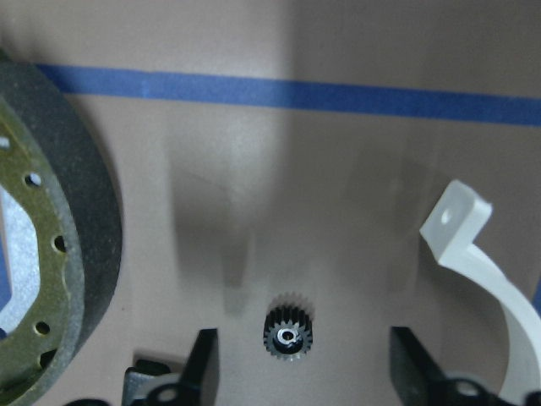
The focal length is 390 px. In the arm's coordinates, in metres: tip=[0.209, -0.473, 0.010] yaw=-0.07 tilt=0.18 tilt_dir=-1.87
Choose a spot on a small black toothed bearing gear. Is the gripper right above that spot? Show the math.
Small black toothed bearing gear: pixel (288, 336)
Spot straight below the gripper: (302, 328)
Offset right in the image: about -0.006 m
Offset up in the image: about -0.004 m
Image right, in the arm's axes = (cos(yaw), sin(yaw)) = (cos(-0.07), sin(-0.07)) = (0.998, -0.070)
Image up, in the arm's axes = (-sin(yaw), cos(yaw)) = (0.070, 0.998)
Move = offset right * image right + offset up * image up = -0.006 * (0.998, -0.070) + (-0.004) * (0.070, 0.998) = (-0.006, -0.004) m
Target = tip + move = (0.209, -0.473) + (-0.006, -0.004) = (0.203, -0.477) m
Length of the move = sqrt((-0.006)^2 + (-0.004)^2) = 0.007 m
Lined up (within 0.02 m)? 0.007 < 0.02, so yes
